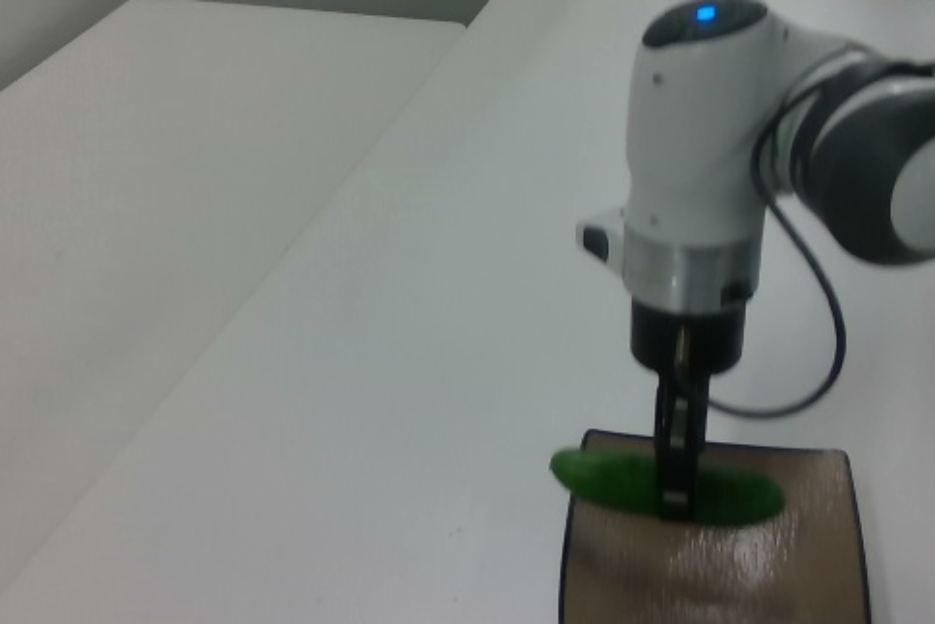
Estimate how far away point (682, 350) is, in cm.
75.6
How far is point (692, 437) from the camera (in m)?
0.759
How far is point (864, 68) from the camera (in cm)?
68.0
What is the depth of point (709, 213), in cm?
70.4
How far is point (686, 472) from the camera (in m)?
0.776
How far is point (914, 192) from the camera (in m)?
0.620
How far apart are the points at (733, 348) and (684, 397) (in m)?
0.044
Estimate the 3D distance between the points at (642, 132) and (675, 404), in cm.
19.0
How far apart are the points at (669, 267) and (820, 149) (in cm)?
11.6
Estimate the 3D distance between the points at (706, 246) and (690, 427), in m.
0.144
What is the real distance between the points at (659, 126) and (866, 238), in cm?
13.2
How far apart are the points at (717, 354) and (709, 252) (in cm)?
8.1
